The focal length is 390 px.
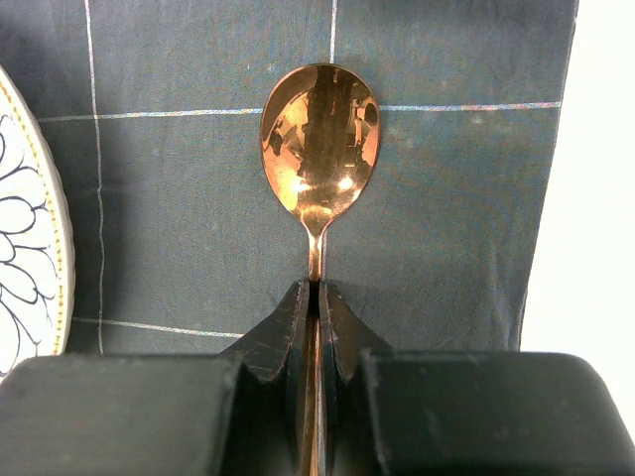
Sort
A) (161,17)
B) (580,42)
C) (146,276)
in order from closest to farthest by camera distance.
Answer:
(580,42)
(161,17)
(146,276)

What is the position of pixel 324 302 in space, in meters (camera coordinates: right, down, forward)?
(0.003, 0.020, 0.121)

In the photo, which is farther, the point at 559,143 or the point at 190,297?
the point at 190,297

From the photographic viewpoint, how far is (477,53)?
0.123 m

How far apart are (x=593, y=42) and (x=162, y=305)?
0.179m

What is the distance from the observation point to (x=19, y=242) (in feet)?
0.556

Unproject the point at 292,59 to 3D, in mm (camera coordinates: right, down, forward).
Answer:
(-8, -62, 136)

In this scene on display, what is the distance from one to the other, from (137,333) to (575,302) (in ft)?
0.561

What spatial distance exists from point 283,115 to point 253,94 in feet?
0.067

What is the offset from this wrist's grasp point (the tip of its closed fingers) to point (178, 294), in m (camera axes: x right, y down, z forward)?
(-0.056, 0.003, 0.013)

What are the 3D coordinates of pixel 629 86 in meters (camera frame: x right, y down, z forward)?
(0.095, -0.045, 0.117)

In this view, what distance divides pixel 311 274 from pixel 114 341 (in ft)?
0.318

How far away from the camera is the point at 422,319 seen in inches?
5.56

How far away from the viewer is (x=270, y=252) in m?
0.150

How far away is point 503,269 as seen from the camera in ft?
0.434

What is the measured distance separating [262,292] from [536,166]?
10.6 centimetres

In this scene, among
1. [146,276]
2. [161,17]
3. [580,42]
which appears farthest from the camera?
[146,276]

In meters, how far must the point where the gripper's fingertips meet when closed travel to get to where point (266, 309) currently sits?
0.021

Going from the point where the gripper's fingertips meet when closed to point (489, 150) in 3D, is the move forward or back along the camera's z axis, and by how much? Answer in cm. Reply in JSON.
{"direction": "back", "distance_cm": 2.2}

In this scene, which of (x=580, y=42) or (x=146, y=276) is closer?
(x=580, y=42)

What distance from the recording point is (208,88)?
14.4 cm

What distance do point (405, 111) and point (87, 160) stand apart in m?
0.128

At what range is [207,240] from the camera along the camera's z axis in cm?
15.5

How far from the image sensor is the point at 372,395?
3.9cm

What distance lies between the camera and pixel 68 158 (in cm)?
16.3

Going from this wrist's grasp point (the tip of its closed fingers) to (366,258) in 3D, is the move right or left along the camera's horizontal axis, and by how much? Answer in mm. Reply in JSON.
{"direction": "right", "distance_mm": 19}

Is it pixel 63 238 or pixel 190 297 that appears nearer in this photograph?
pixel 63 238
